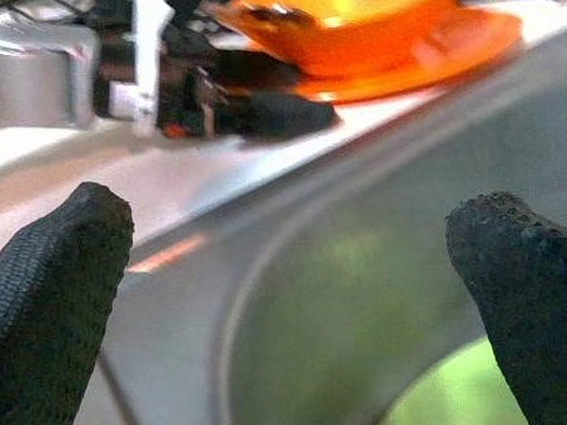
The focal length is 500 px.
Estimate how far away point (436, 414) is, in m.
0.290
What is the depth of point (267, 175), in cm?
26.3
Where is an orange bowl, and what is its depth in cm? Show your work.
Position in the image: (367, 20)
Endpoints: (243, 33), (454, 1)
Span in pixels = √((454 - 243)² + (33 - 1)²) = 213 px
Actual span ≈ 13.6 cm
Depth = focal length · actual span / span in pixels = 500 · 13.6 / 213 = 31.9 cm
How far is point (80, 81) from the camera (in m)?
0.268
